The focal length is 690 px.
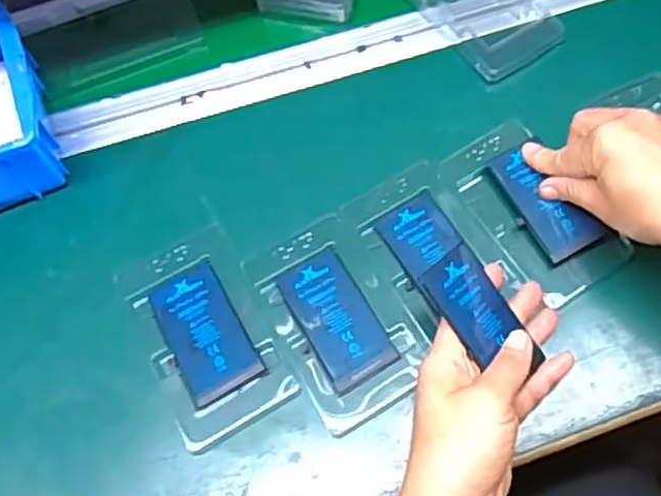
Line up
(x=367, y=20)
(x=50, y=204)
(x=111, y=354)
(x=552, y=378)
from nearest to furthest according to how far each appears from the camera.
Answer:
(x=552, y=378)
(x=111, y=354)
(x=50, y=204)
(x=367, y=20)

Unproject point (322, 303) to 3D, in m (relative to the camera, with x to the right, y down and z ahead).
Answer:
(-0.003, 0.035, 0.443)

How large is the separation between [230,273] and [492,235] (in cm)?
17.3

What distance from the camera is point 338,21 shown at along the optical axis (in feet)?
1.749

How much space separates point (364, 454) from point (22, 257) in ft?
0.855

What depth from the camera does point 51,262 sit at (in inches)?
18.86

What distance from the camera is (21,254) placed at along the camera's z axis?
484 millimetres

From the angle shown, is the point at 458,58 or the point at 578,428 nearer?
the point at 578,428

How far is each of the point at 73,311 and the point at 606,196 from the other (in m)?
0.340

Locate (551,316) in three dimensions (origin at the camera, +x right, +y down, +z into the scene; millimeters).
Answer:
(138, 43, 420)

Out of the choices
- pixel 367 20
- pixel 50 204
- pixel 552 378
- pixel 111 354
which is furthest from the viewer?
pixel 367 20

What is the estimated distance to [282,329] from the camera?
44.0 centimetres

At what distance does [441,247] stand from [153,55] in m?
0.275

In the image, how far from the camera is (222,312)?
1.466ft

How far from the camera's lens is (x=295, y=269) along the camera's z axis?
453 millimetres

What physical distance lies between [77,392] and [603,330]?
32.7 cm

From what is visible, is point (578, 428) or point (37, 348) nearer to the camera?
point (578, 428)

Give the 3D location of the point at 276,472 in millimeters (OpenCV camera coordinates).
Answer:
(-30, 130, 415)

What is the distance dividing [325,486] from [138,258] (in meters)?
0.188

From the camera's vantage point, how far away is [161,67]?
54.1cm

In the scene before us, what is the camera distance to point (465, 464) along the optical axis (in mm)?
339

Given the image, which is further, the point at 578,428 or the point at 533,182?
the point at 533,182

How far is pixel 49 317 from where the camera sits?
1.531 feet
